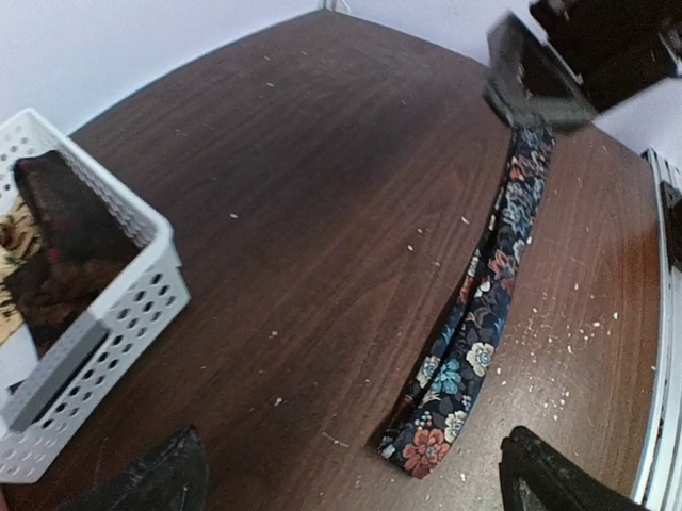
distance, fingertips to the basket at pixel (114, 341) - 0.174 m
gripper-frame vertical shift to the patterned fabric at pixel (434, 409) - Down: 0.077 m
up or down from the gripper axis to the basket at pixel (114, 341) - Down
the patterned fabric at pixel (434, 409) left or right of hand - Right
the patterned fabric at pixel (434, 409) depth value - 0.204 m
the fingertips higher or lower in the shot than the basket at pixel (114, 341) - Lower
